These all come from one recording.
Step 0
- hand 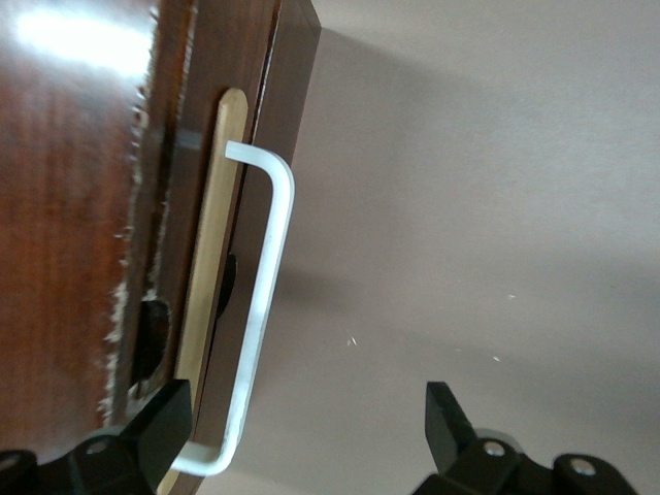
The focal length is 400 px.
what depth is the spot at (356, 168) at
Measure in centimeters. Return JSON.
{"answer_cm": 31.4}
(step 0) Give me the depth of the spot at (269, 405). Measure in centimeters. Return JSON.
{"answer_cm": 36.7}
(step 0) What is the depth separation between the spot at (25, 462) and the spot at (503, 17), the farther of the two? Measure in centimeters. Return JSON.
{"answer_cm": 18.2}
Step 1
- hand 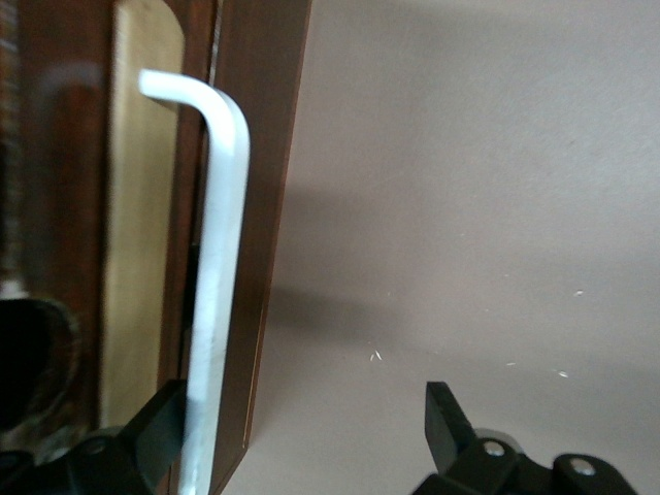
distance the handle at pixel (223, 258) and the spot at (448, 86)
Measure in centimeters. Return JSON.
{"answer_cm": 18.8}
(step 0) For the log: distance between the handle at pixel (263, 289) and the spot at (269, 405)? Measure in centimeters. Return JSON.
{"answer_cm": 23.1}
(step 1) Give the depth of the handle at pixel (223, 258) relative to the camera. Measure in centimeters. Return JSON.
{"answer_cm": 12.2}
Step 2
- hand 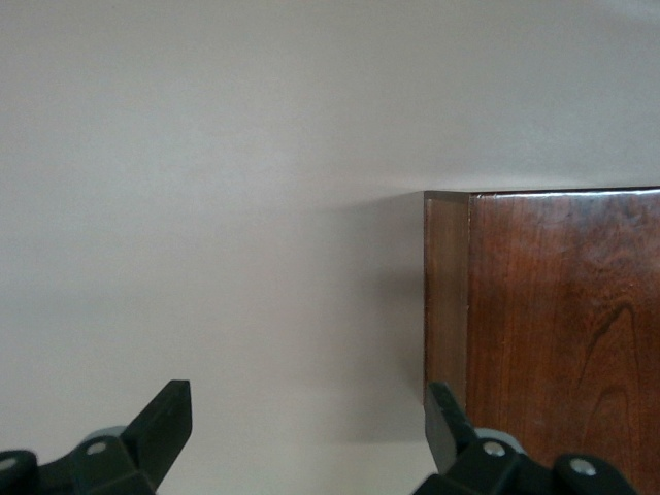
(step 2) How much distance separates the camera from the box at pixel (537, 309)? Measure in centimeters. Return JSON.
{"answer_cm": 39.7}
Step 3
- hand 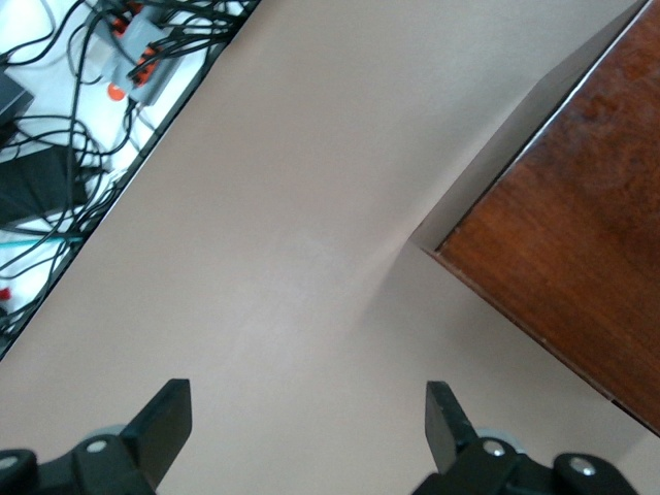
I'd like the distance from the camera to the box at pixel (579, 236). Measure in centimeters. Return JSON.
{"answer_cm": 31.1}
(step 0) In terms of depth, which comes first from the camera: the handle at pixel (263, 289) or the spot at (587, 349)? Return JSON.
{"answer": "handle at pixel (263, 289)"}
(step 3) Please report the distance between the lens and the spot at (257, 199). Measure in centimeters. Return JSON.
{"answer_cm": 54.7}
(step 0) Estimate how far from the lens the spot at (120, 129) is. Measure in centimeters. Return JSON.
{"answer_cm": 11.2}
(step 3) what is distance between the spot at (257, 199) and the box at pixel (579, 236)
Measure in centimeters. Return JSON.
{"answer_cm": 38.4}
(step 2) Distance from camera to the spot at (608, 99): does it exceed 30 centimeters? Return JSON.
{"answer": true}
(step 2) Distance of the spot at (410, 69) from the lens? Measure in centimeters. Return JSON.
{"answer_cm": 56.5}
